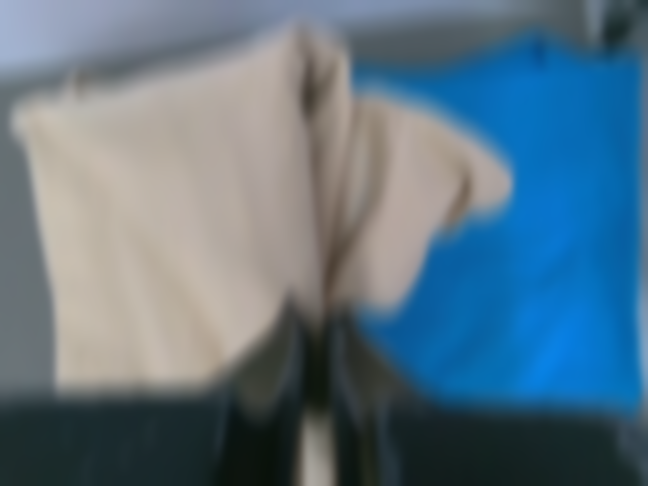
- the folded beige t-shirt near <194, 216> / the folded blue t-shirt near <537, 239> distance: 19 cm.
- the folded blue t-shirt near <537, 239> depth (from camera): 26 cm.
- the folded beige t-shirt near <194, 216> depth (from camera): 18 cm.
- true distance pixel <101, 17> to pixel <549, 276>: 28 cm.
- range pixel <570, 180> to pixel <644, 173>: 9 cm.
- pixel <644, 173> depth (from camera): 30 cm.
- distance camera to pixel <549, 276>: 26 cm.
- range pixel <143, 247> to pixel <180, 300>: 3 cm.
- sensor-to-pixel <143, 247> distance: 22 cm.
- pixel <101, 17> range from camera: 23 cm.
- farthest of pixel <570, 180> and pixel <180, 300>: Pixel <570, 180>.
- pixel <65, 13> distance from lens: 22 cm.
